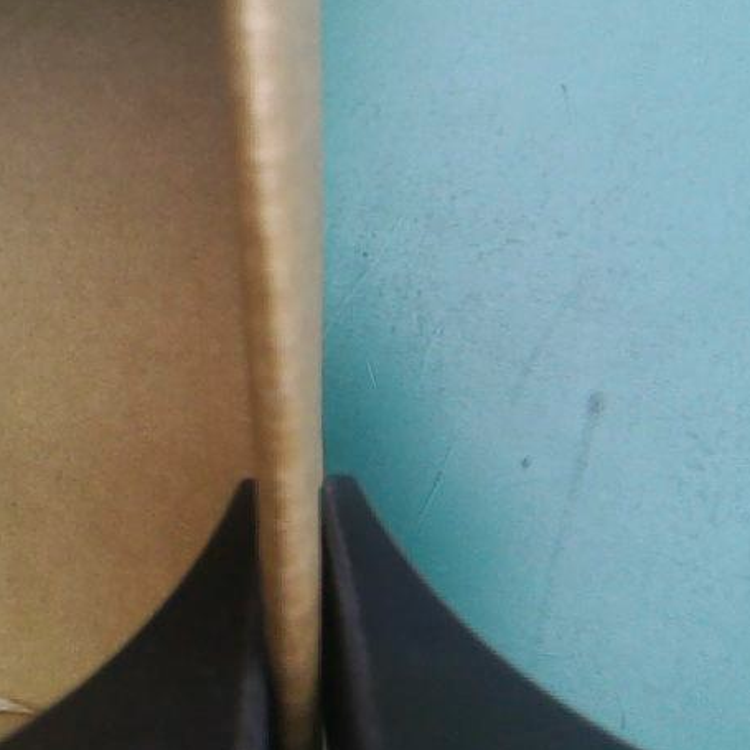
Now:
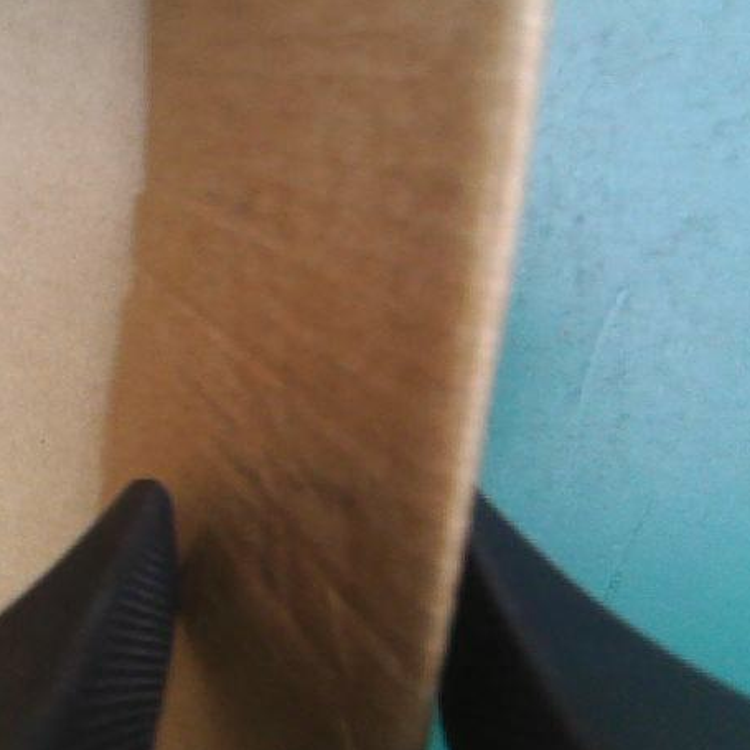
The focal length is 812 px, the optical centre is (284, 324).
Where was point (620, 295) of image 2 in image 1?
[438, 327]
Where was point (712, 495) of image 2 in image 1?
[485, 427]
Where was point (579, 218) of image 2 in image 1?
[419, 292]
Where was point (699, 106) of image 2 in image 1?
[470, 248]
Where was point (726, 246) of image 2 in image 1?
[484, 307]
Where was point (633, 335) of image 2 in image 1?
[445, 346]
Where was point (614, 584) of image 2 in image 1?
[438, 474]
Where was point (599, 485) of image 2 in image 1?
[430, 420]
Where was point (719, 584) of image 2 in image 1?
[492, 476]
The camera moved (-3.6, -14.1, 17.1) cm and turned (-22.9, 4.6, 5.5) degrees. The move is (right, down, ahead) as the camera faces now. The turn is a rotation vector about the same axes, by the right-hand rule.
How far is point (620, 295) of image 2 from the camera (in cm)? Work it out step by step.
Same point in image 1: (438, 327)
Lens distortion: small
Without the rotation = (438, 327) rotated by (22.9, -4.6, -5.5) degrees = (364, -26)
Parallax in y = -26 - 295 = -321 px
Pixels from centre = -26 - 324 = -350 px
Depth = (focal length * move down - pixels from centre * move ahead) / parallax = (812 * (-14.1) - (-350) * 17.1) / (-321) = (-11449.2 - (-5985)) / (-321) = -5464.2 / (-321) = 17.0 cm
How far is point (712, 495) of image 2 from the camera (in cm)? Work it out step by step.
Same point in image 1: (485, 427)
Lens distortion: small
Without the rotation = (485, 427) rotated by (22.9, -4.6, -5.5) degrees = (415, 80)
Parallax in y = 80 - 495 = -415 px
Pixels from centre = 80 - 324 = -244 px
Depth = (focal length * move down - pixels from centre * move ahead) / parallax = (812 * (-14.1) - (-244) * 17.1) / (-415) = (-11449.2 - (-4172.4)) / (-415) = -7276.8 / (-415) = 17.5 cm
